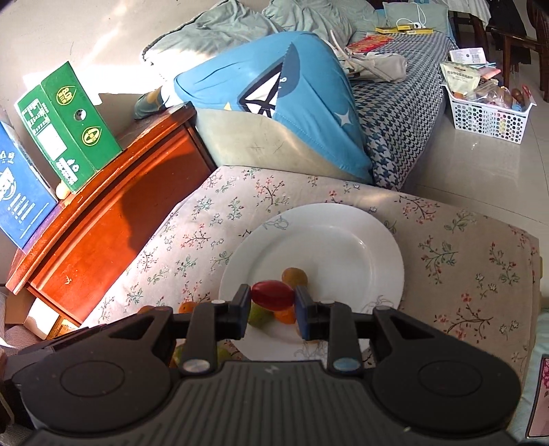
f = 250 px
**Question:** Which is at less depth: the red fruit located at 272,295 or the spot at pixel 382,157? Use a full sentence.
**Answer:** Of the spot at pixel 382,157 and the red fruit located at 272,295, the one nearer the lens is the red fruit located at 272,295.

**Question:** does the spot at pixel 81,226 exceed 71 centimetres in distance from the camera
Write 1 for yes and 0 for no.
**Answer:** 0

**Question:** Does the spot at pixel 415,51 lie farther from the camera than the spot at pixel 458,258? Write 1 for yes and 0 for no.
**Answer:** 1

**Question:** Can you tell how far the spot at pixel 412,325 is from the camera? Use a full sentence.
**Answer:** The range from the camera to the spot at pixel 412,325 is 7.1 centimetres.

